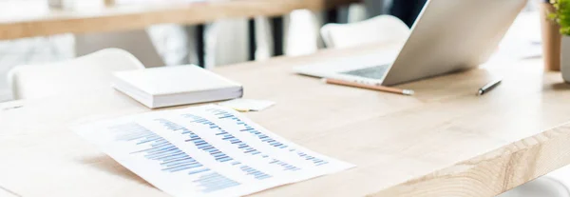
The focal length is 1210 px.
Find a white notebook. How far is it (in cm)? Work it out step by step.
Location: (175, 86)
Endpoints: (113, 84), (242, 88)
Size in pixels = √((242 − 113)² + (88 − 84)²) = 129 px
Actual size ≈ 22.5 cm
Distance = focal length × actual size ÷ size in pixels = 1210 × 22.5 ÷ 129 = 211.0 cm
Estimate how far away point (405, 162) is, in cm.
172.4
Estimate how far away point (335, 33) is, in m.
3.116
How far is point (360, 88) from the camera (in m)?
2.200
